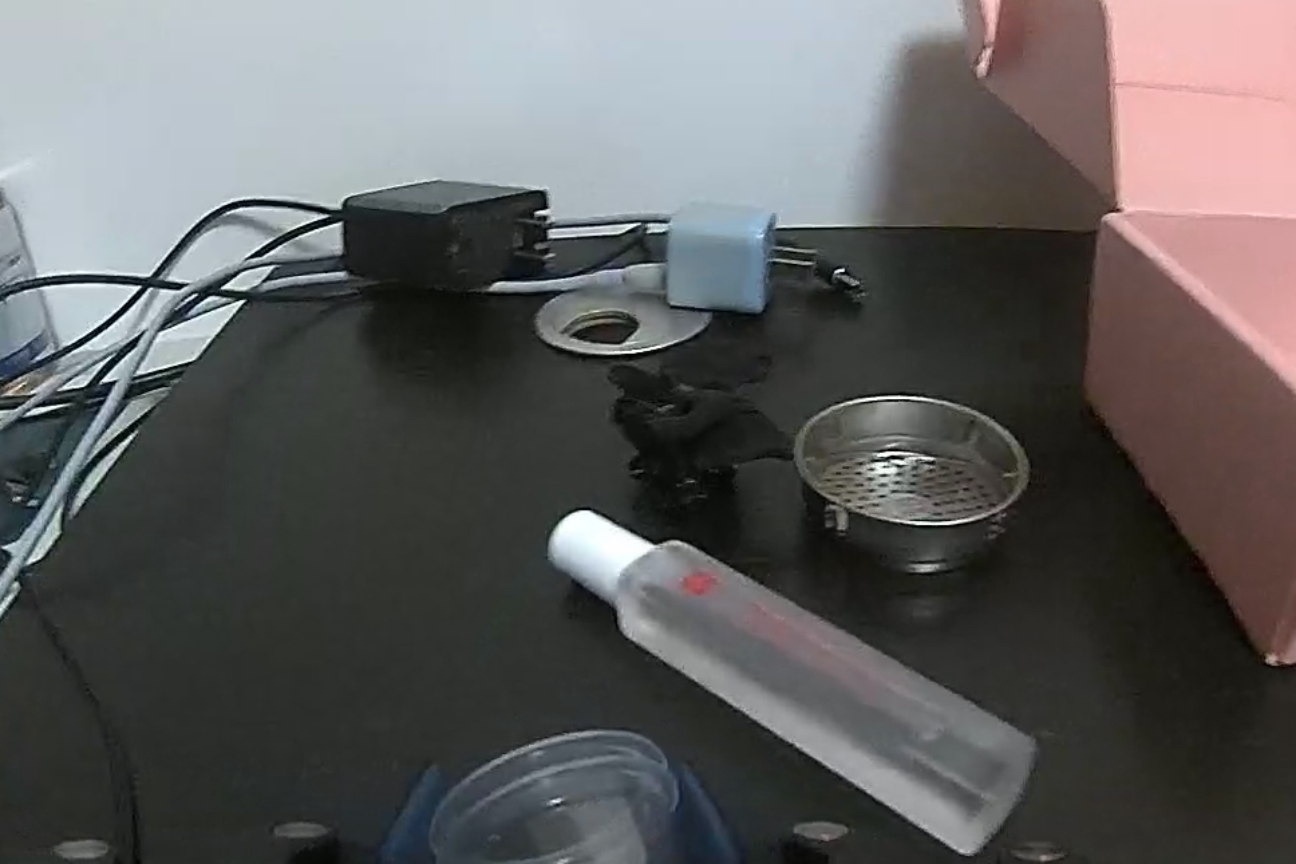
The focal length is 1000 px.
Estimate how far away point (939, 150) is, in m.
0.386
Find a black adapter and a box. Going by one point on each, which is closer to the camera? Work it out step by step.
Black adapter: at (410, 235), depth ≈ 34.4 cm
Box: at (1295, 162), depth ≈ 25.9 cm
Compare the depths: 25.9 < 34.4
Answer: box
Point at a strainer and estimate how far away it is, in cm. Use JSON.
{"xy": [916, 482], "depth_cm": 24.1}
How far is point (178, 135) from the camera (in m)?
0.422
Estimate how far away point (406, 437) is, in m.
0.291
